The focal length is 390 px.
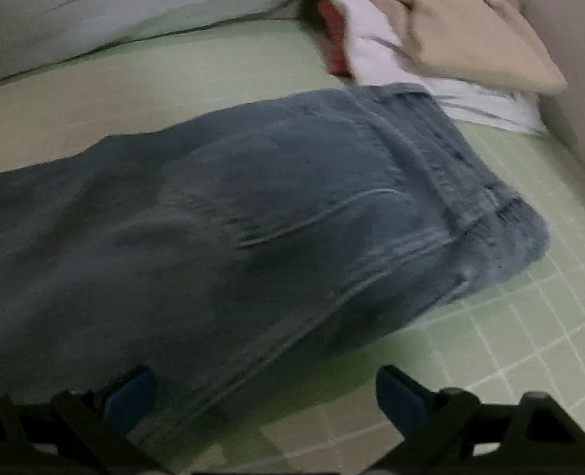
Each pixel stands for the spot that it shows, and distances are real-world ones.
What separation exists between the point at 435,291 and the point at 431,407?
0.106m

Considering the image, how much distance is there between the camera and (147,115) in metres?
0.346

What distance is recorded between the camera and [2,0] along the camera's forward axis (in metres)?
0.307

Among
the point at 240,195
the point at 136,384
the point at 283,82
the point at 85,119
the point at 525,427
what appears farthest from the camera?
the point at 283,82

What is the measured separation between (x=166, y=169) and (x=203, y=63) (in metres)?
0.256

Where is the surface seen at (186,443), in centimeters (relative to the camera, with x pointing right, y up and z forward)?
(-4.9, -9.5, 15.6)

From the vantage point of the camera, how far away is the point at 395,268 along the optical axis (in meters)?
0.184

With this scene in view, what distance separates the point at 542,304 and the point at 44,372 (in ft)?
1.054

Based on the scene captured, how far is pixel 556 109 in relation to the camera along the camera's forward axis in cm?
42.2

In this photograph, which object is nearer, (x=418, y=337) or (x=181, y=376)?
(x=181, y=376)

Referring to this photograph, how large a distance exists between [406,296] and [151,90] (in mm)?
346

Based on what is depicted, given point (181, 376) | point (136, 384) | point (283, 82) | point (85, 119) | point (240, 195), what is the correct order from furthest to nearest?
point (283, 82), point (85, 119), point (240, 195), point (181, 376), point (136, 384)

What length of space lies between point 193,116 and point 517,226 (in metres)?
0.292

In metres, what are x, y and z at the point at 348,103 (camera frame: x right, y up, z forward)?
(0.046, 0.108, 0.293)

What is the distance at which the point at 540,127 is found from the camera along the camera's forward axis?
1.367ft

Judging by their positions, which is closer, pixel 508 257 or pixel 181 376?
pixel 181 376

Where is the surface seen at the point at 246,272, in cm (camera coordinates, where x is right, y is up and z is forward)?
(-2.2, -1.7, 18.1)

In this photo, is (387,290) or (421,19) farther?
(421,19)

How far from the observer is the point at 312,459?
0.161 metres

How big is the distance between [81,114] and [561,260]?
480 millimetres

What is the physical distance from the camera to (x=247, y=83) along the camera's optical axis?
404 millimetres

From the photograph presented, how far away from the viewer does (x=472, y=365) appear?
0.662 feet

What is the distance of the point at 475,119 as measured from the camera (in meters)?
0.401
